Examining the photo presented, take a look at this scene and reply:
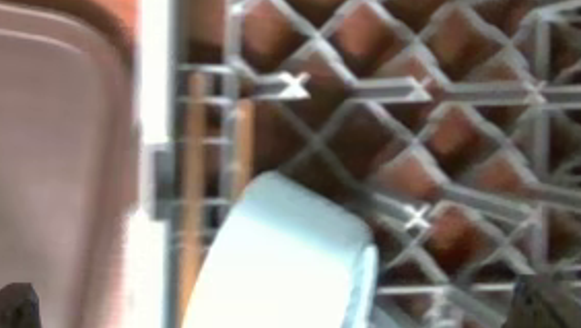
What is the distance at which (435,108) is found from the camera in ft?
1.198

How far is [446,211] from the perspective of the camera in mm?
371

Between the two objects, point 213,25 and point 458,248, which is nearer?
point 213,25

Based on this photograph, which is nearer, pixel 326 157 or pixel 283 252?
pixel 283 252

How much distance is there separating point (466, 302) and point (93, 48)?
0.237 meters

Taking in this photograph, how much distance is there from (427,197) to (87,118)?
185mm

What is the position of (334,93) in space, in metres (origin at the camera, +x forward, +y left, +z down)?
(0.355, -0.023, -0.038)

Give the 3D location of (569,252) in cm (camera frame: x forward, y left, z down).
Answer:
(38.4, -15.6, 4.9)

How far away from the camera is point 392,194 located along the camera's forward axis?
1.200ft

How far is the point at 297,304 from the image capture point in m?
0.240

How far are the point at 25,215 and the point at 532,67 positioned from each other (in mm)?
283

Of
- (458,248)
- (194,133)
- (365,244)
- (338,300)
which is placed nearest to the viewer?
(338,300)

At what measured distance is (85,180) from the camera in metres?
0.339

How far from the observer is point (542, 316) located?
3.33 inches

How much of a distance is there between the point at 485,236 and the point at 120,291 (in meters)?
0.197

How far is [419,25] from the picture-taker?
1.186 ft

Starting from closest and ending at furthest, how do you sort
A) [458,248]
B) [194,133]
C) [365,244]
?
[365,244]
[194,133]
[458,248]

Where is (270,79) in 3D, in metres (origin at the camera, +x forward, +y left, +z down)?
(0.342, 0.010, -0.044)

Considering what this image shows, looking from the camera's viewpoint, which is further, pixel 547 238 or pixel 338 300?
pixel 547 238

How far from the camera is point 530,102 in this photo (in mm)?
375

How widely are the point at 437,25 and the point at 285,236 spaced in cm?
17.1

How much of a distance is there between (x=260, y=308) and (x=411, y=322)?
0.508ft

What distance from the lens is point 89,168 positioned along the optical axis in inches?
13.36
